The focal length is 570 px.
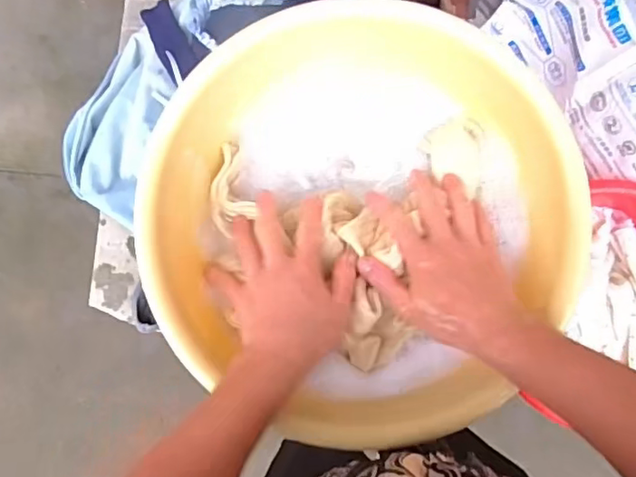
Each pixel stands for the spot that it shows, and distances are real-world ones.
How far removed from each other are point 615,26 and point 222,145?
1.719ft

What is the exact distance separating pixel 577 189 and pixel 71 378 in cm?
125.2

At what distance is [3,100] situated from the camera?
149.7 centimetres

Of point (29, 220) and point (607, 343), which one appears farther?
point (29, 220)

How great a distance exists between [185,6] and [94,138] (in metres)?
0.282

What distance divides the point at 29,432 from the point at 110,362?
24.5cm

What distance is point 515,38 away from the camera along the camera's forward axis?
0.887 meters

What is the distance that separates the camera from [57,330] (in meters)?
1.368

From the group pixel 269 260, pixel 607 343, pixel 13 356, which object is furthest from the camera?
pixel 13 356

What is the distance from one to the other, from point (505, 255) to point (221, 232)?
278 mm

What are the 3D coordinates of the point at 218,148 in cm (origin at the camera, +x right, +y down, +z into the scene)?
(-10.3, -9.3, 58.0)

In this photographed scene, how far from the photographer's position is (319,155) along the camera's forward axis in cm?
59.4

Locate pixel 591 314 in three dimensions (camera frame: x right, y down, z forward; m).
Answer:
(0.377, 0.104, 0.816)

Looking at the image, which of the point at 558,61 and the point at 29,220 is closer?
the point at 558,61

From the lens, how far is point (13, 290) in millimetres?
1364

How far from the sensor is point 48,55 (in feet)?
5.042

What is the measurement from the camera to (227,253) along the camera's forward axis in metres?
0.566

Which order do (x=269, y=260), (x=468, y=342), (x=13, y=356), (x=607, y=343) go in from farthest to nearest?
(x=13, y=356) > (x=607, y=343) > (x=269, y=260) > (x=468, y=342)

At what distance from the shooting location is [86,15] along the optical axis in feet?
5.084

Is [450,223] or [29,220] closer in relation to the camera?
[450,223]

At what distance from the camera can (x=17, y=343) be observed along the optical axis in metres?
1.358

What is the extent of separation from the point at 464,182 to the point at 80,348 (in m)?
1.126

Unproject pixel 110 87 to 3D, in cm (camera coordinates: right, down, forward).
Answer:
(-37.7, -27.4, 100.5)
